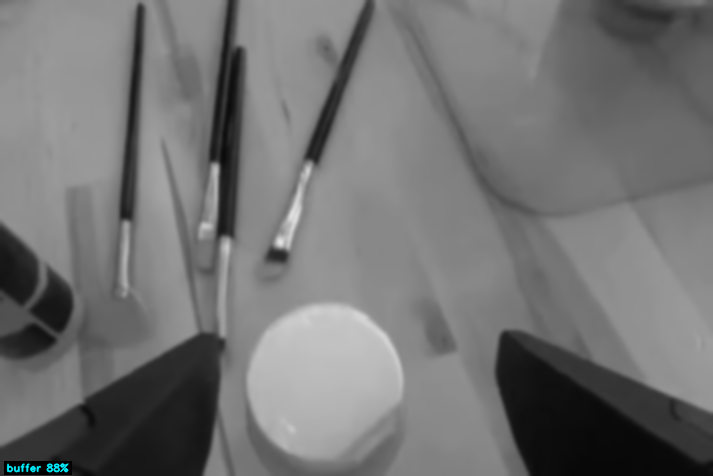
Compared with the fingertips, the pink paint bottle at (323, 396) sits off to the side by 1.0 cm left.
